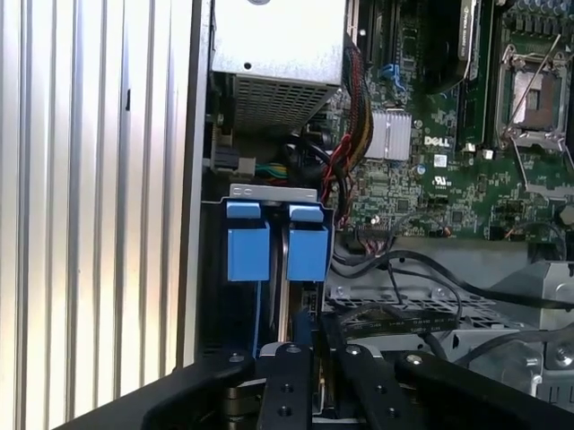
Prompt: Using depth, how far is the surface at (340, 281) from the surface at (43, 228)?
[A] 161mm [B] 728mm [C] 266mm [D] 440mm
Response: [C] 266mm

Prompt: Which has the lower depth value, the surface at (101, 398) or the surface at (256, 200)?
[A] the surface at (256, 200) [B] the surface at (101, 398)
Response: [A] the surface at (256, 200)

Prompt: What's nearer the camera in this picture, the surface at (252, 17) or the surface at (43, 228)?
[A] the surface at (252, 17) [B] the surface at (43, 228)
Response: [A] the surface at (252, 17)

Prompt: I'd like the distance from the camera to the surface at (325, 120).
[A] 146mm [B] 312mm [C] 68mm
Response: [B] 312mm

